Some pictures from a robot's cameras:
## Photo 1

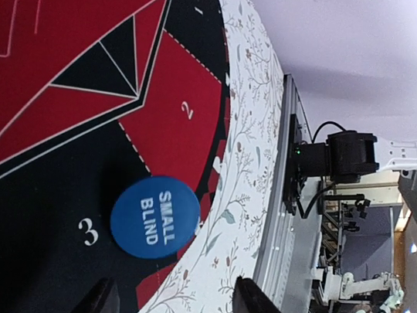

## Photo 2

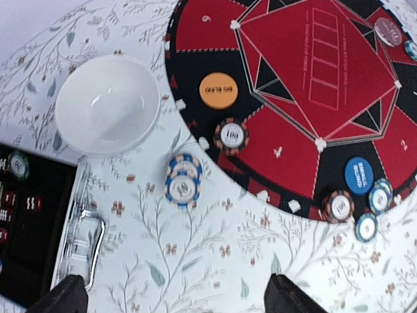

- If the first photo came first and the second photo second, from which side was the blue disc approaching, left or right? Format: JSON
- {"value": "left"}
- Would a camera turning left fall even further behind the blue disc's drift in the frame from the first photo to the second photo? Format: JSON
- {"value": "yes"}
